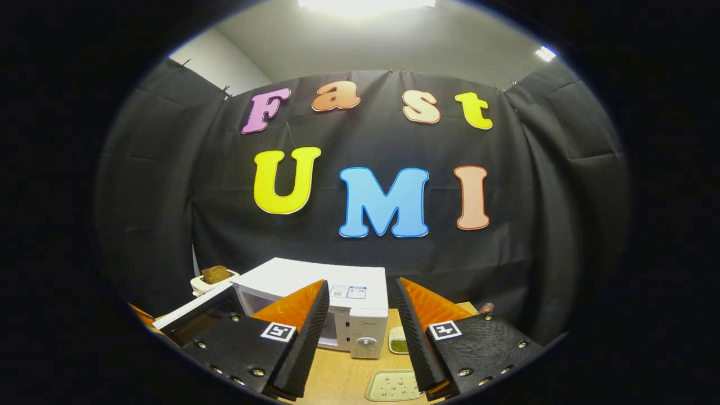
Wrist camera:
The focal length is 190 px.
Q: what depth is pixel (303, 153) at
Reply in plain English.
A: The picture puts pixel (303, 153) at a depth of 24 inches.
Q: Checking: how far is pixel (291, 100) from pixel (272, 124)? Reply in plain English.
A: The 3D distance between pixel (291, 100) and pixel (272, 124) comes to 6 inches.
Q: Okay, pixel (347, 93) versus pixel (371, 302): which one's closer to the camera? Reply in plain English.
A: In this photo, of pixel (347, 93) and pixel (371, 302), the one closer to the camera is pixel (371, 302).
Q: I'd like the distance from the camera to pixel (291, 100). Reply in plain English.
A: The distance between the lens and pixel (291, 100) is 25 inches.
